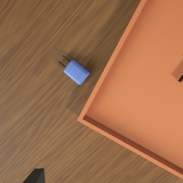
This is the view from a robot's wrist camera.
left/right + up/down from the gripper's centerline to the plug
left by 7 centimetres, then up by 4 centimetres
How much does the wrist need to advance for the fingertips to be even with the plug?
24 centimetres
